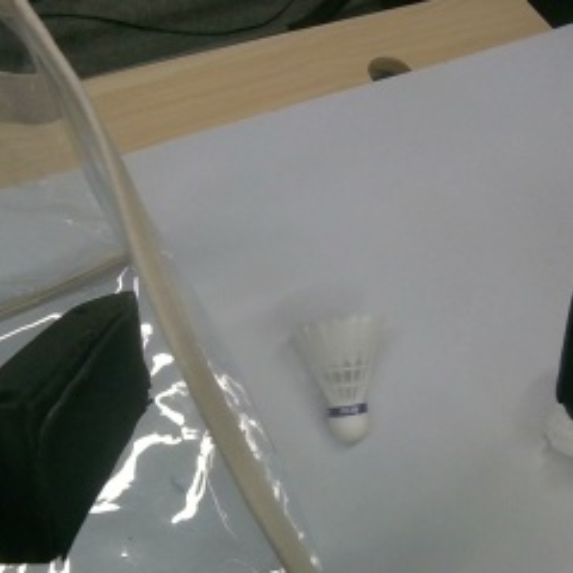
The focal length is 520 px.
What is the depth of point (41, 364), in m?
0.071
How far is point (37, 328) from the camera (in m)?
0.331
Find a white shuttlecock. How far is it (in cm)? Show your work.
Location: (337, 342)
Endpoints: (339, 318), (339, 438)
Size in the image = 438 − 318 = 120 px
Real size ≈ 7.7 cm
Distance from the camera = focal length × real size / size in the image = 520 × 7.7 / 120 = 33.4 cm
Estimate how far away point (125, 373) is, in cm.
8.5
